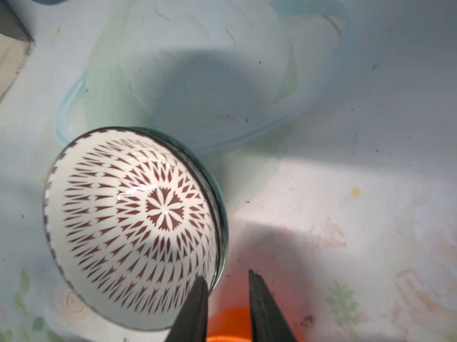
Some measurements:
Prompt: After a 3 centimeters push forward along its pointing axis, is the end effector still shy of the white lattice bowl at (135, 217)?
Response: Yep.

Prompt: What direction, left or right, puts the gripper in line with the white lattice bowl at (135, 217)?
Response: Going by the photo, left.

